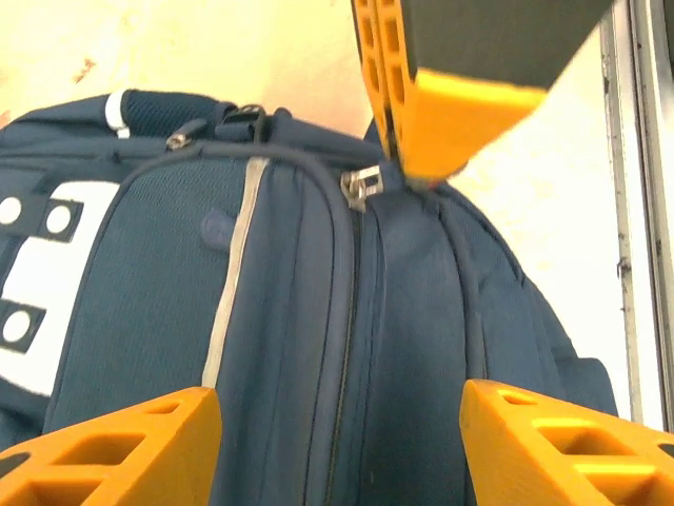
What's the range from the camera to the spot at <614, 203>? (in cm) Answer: 24.9 cm
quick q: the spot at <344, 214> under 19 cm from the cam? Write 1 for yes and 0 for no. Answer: 1
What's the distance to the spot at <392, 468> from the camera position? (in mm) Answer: 127 mm
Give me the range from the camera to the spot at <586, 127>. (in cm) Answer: 26.7 cm
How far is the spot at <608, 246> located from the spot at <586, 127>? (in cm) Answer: 8.2 cm
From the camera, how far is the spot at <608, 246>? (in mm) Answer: 243 mm
